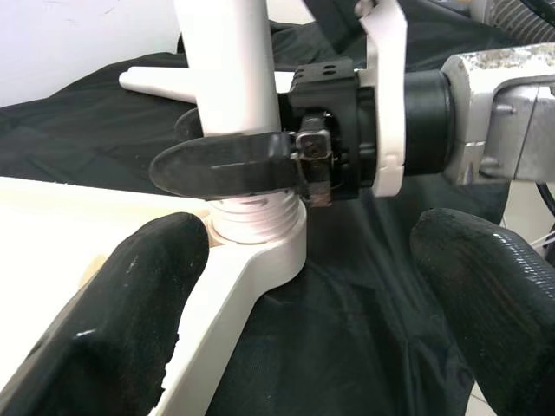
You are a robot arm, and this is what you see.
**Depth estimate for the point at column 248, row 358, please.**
16.9cm

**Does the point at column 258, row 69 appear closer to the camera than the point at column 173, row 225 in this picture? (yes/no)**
no

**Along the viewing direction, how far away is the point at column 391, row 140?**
13.8cm

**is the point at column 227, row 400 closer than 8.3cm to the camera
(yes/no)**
no

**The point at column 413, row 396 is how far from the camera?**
14.7cm

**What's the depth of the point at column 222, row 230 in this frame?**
18.2cm

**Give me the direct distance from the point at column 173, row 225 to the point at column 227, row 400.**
10.5cm

